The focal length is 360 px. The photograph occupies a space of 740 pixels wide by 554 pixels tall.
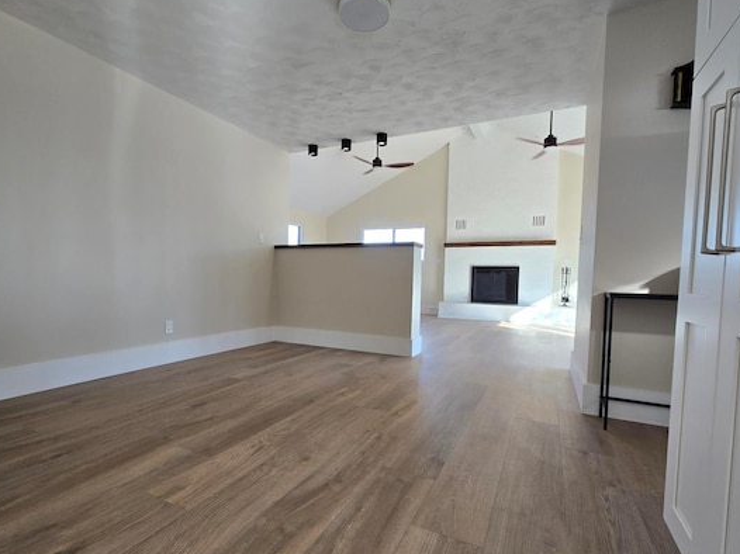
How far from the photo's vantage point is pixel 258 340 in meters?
4.01

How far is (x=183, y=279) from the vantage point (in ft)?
10.6

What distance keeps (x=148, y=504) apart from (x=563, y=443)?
5.84ft

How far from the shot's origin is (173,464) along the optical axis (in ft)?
4.70

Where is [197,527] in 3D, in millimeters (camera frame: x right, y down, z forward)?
(-536, 782, 1070)

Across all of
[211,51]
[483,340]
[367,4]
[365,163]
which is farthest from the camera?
[365,163]

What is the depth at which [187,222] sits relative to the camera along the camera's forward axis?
326 cm

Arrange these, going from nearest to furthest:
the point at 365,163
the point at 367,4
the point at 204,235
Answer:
the point at 367,4 < the point at 204,235 < the point at 365,163

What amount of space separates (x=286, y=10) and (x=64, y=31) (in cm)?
145

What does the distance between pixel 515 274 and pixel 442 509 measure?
6384 mm

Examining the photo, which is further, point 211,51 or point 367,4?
point 211,51

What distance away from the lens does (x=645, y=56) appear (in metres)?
2.12

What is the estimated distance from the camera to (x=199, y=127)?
3.36 m

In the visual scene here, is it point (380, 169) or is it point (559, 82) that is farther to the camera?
point (380, 169)

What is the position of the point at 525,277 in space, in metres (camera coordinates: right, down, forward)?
(2.95, 0.03, 6.90)

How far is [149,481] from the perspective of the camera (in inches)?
51.6

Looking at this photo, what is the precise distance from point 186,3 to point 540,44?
2.17 m

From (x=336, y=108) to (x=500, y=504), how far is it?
3324 mm

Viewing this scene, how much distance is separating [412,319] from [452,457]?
6.58 ft

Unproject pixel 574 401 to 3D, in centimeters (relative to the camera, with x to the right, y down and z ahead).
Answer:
(132, 81, 232)

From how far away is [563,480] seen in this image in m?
1.40

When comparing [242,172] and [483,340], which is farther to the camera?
[483,340]

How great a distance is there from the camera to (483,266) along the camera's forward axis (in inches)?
286
